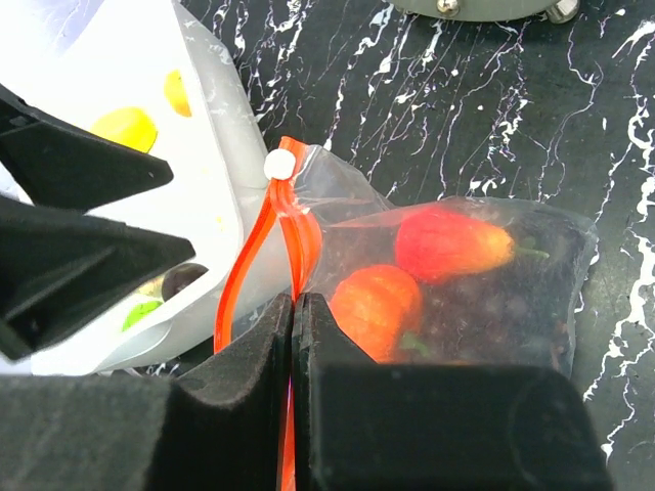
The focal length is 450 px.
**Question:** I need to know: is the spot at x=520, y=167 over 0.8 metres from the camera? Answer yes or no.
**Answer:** no

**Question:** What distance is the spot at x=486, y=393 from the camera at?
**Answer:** 3.2 centimetres

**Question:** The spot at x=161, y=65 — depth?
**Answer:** 61.7 centimetres

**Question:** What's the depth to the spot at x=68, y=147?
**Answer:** 22.9 centimetres

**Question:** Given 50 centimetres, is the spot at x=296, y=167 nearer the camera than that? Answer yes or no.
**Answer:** yes

